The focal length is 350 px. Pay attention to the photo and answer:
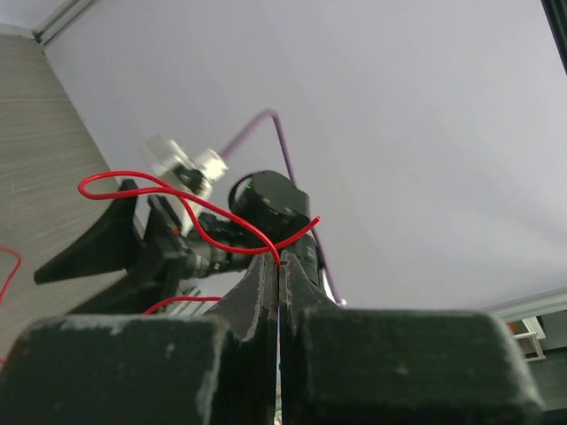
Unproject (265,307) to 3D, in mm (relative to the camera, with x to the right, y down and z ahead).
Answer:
(-5, 23, 85)

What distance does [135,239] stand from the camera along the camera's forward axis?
0.343 meters

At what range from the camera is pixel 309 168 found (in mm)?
765

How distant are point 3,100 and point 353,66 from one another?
0.687 m

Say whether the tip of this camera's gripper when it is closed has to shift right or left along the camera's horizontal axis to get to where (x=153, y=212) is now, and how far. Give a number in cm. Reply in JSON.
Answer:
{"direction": "left", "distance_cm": 11.2}

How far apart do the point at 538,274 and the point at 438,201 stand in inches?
9.82

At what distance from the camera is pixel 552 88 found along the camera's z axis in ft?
2.007

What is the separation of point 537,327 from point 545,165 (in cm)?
570.9

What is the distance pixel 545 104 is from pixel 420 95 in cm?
21.6

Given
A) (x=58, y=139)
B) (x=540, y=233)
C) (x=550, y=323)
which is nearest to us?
(x=540, y=233)

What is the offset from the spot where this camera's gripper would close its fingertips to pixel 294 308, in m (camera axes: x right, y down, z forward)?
(0.006, 0.004, -0.067)

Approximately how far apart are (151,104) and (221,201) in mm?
283

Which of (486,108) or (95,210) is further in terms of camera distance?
(95,210)

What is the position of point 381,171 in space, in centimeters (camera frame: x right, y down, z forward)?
(20.3, -9.0, 72.7)

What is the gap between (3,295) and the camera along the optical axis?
54.7 cm

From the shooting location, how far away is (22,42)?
2.506ft

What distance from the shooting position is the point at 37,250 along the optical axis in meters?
0.621

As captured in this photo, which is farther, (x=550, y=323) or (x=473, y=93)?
(x=550, y=323)

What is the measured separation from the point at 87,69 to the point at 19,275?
0.522 meters

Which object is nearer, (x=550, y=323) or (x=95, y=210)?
(x=95, y=210)

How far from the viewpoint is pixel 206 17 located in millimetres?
728

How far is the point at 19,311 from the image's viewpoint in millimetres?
561

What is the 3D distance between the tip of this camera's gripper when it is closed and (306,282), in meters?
0.047

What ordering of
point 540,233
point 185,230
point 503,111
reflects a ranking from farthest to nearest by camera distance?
point 540,233 > point 503,111 > point 185,230

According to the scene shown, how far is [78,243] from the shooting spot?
1.027ft

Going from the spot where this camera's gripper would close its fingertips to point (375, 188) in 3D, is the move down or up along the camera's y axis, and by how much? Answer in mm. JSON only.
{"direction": "up", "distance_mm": 74}

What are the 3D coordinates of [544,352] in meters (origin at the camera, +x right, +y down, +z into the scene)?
(3.854, 2.053, 5.096)
